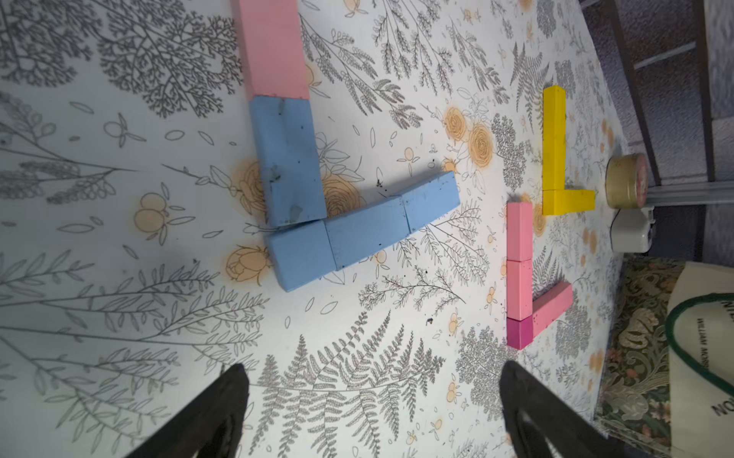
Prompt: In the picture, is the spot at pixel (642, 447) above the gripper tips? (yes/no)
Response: No.

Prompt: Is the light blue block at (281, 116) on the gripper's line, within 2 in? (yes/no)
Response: No.

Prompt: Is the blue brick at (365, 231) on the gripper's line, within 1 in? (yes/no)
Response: Yes.

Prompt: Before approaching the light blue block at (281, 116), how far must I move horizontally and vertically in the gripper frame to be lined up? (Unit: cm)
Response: 4.5 left, then 7.6 up

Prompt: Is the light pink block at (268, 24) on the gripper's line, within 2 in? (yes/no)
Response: No.

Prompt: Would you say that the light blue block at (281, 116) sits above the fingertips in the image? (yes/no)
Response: Yes.

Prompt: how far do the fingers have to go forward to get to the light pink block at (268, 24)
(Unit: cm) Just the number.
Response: 9.1

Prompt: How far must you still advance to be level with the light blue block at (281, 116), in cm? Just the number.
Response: 7.7

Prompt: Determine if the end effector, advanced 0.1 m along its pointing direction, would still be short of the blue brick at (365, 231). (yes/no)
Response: No.

